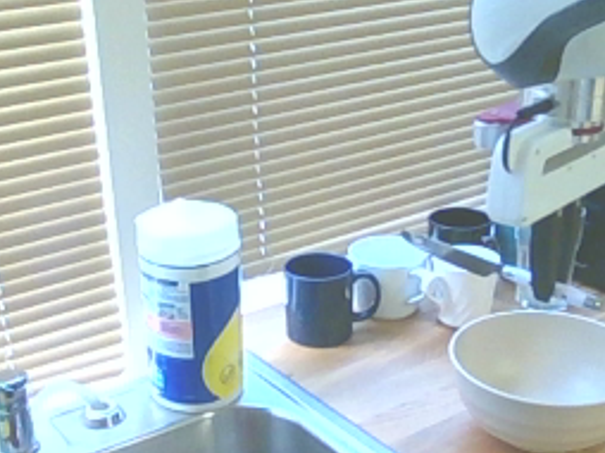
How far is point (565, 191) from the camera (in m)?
0.81
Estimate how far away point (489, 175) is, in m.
0.77
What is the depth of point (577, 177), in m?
0.82
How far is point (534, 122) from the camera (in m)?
0.77
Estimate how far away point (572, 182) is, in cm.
81.5
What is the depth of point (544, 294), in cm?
87.0
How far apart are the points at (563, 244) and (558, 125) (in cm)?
12.8
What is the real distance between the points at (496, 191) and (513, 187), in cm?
1.6
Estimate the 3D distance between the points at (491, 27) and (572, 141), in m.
0.19
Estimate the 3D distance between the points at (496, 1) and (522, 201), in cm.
18.0
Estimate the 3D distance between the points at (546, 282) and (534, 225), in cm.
5.8
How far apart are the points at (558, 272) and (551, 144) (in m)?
0.14
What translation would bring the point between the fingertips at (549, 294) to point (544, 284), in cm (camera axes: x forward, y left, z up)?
-1.5, 1.0, 0.9
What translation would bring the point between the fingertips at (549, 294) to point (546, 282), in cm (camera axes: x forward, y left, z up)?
-1.9, 0.9, 1.1
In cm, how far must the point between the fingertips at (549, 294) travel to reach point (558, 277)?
2.5
